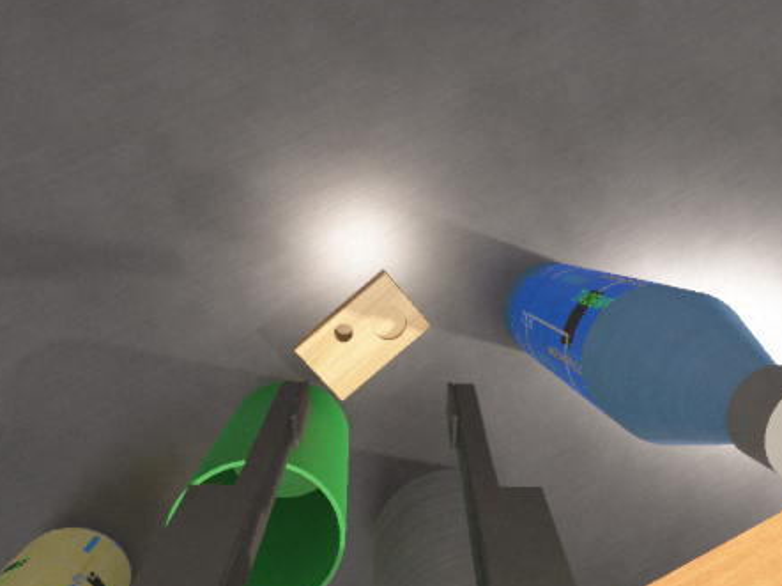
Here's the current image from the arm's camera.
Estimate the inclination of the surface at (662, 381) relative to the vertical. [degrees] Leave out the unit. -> 27
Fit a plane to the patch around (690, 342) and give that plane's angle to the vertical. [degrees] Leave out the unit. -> 27
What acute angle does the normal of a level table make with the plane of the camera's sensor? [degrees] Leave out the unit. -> 80
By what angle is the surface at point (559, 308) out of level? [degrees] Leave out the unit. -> 90
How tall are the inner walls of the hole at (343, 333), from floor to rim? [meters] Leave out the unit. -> 0.020
